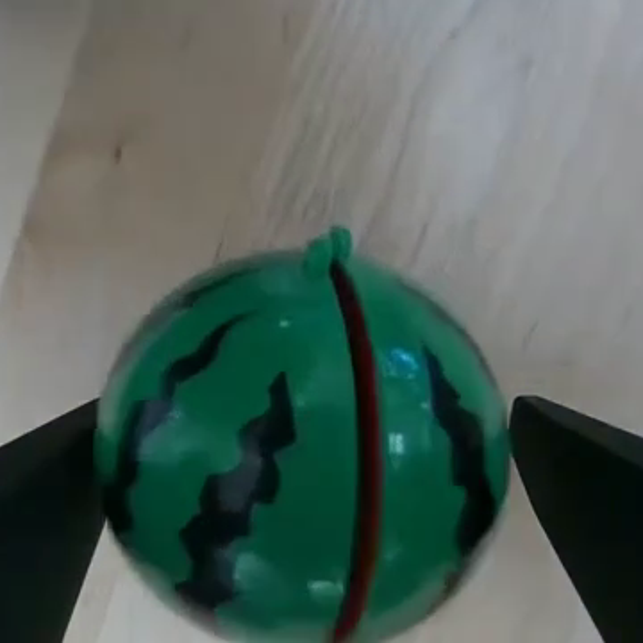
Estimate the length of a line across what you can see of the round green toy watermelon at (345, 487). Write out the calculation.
True size ≈ 5.5 cm
Opposite edges: (141, 324), (458, 577)
Apparent size = sqrt((458 - 141)^2 + (577 - 324)^2) = 406 px
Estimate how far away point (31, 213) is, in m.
0.135
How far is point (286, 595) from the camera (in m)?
0.071
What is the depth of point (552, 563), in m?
0.121
